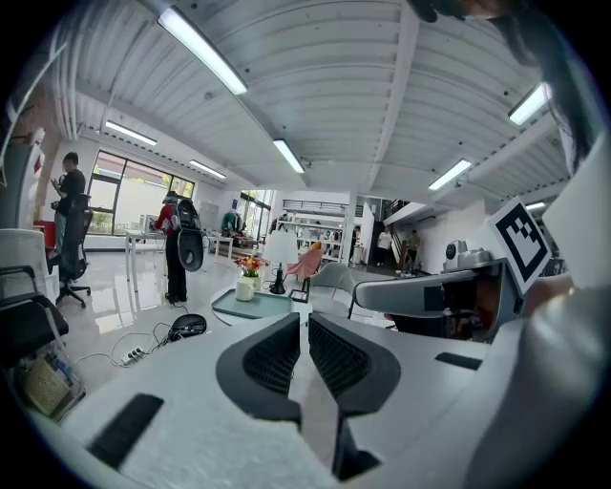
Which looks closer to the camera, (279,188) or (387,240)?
(279,188)

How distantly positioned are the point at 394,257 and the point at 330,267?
5649mm

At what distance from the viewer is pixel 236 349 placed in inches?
2.42

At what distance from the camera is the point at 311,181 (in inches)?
171.02

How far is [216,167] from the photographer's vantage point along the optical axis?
141.19 inches

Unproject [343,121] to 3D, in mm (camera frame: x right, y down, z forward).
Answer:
(569, -1887, 1805)

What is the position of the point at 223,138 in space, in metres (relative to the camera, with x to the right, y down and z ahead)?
(-1.726, -2.201, 2.393)

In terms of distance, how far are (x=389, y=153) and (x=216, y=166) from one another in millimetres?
4454

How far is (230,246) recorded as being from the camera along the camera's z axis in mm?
3340

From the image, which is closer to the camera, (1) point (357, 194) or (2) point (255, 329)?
(2) point (255, 329)

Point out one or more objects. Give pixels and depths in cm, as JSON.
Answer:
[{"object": "cup", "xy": [247, 287], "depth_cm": 61.4}]

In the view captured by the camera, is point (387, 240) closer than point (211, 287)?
No

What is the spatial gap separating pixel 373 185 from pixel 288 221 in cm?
272.1

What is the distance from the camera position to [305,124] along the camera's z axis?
199.0cm

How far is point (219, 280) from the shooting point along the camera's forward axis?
2.543 m

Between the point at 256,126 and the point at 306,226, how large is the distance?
269.5 cm

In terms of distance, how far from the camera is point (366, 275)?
429.8 centimetres

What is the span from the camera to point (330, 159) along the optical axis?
9.474ft
